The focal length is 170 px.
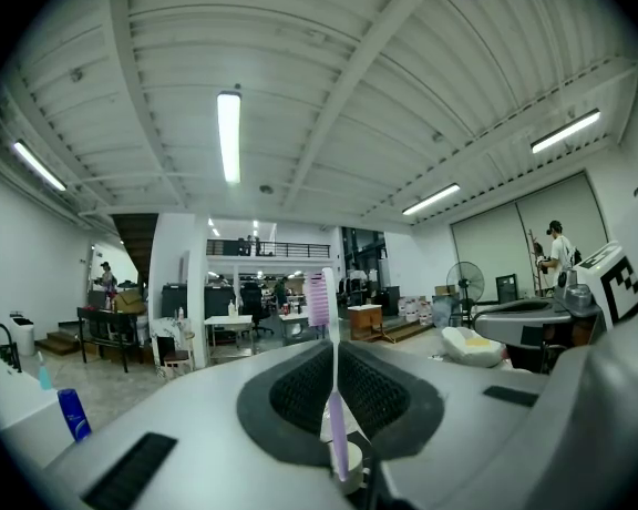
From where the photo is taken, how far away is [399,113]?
4.387 ft

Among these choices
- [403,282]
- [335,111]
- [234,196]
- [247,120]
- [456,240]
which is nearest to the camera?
[335,111]

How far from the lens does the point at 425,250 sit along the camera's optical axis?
4.161 meters

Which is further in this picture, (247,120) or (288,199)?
(288,199)

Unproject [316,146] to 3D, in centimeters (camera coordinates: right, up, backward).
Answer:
(-4.6, 119.0, -166.4)

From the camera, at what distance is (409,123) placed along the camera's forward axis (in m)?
1.438

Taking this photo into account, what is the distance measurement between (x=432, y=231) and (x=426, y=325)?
2.504 meters

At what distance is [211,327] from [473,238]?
585.7 centimetres

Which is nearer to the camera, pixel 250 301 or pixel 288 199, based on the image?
pixel 288 199

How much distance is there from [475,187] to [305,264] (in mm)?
5300

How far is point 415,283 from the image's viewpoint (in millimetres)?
4392

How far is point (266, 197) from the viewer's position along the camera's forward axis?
299.9cm

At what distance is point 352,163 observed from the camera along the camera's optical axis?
2.182 meters

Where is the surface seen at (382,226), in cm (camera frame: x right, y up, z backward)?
(166.9, 75.4, -417.6)

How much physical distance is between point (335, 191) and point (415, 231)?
3045mm

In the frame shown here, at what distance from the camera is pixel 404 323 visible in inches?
137.20

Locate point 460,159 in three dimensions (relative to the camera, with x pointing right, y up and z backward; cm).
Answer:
(201.4, 141.8, -175.0)

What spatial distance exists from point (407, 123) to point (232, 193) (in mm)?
2853

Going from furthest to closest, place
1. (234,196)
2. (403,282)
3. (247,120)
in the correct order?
(403,282), (234,196), (247,120)

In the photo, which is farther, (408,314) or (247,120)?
(408,314)

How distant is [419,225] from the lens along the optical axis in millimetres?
4346

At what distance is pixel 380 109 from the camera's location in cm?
131.9

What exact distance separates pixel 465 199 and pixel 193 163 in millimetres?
5166
